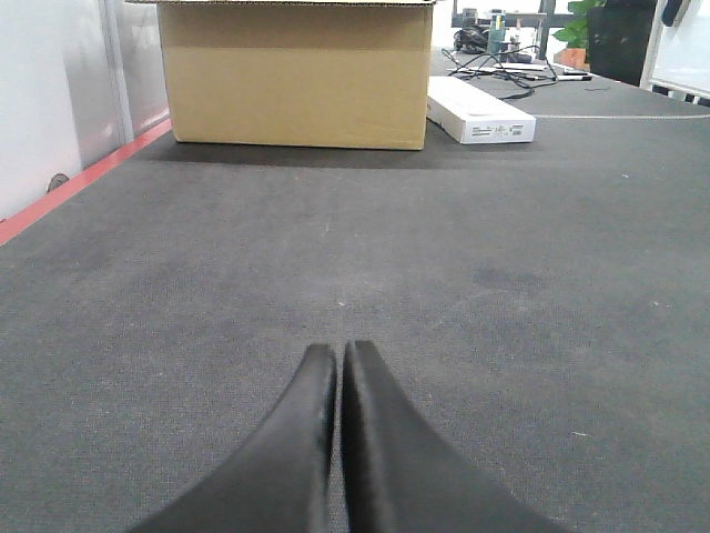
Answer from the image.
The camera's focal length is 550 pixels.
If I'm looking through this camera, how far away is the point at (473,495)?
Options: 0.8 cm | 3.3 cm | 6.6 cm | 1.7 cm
6.6 cm
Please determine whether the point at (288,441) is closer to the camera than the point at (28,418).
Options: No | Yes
Yes
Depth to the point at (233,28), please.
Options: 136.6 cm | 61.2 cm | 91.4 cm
91.4 cm
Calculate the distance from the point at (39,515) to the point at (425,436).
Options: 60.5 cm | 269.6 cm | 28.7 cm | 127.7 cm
28.7 cm
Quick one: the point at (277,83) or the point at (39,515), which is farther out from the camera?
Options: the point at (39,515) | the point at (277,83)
the point at (277,83)
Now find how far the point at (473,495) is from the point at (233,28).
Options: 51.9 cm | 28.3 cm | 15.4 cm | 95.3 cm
95.3 cm
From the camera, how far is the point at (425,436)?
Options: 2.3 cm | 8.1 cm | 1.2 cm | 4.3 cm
8.1 cm
